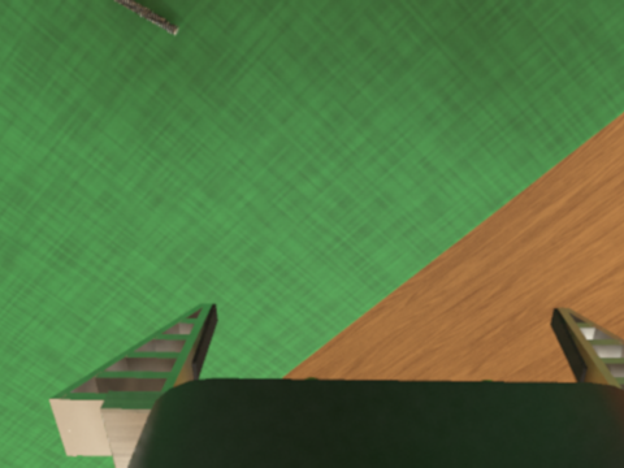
What depth would a depth sensor at the camera report for the bolt at pixel column 150, row 16? [inches]
6.6
Compare the spot at pixel column 234, row 154 with the spot at pixel column 612, row 134: which one is closer to the camera?
spot at pixel column 234, row 154
Please verify whether the lens is less than 4.6 inches from the spot at pixel column 26, row 420. Answer yes or no.
no
distance from camera to the spot at pixel column 31, row 451? [inches]
10.6
Depth estimate for the spot at pixel column 199, row 126, please. [inches]
7.3
Please give distance of the bolt at pixel column 150, row 16 from the spot at pixel column 234, row 154. [inches]
1.8
